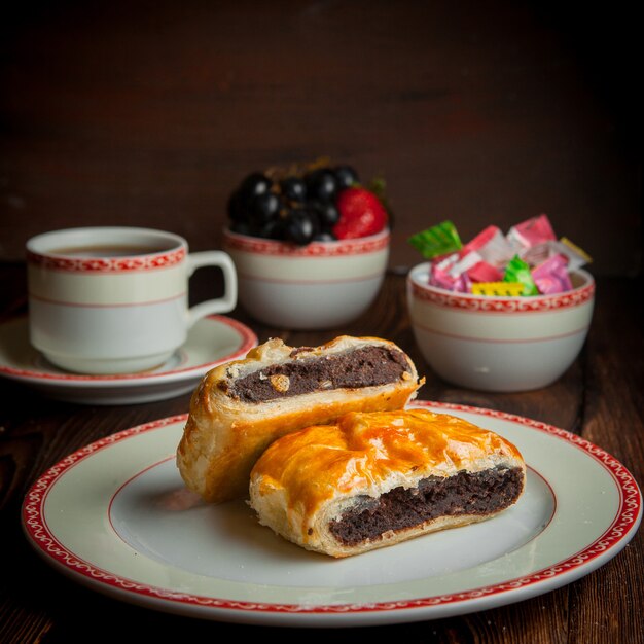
**Question:** Checking: how far is the white teacup from my camera right now? Answer in a sentence.
**Answer:** The depth is 78.7 centimeters.

**Question:** Determine whether the surface at column 469, row 60 or the white plate at column 300, row 587 is closer to the camera. Answer in a sentence.
**Answer:** The nearer one is the white plate at column 300, row 587.

**Question:** How much deeper does the bowl with berries at column 308, row 245 sit in the image than the baked pastry at column 382, row 480? Tell me briefly.
**Answer:** About 28.6 centimeters.

**Question:** Could you check which is nearer to the camera, the ceramic bowl at column 499, row 333 or the surface at column 416, row 457? Answer in a sentence.
**Answer:** The surface at column 416, row 457 is nearer the lens.

**Question:** Can you tell if the surface at column 561, row 134 is more than 200 centimeters away from the camera? Return a boolean.
**Answer:** false

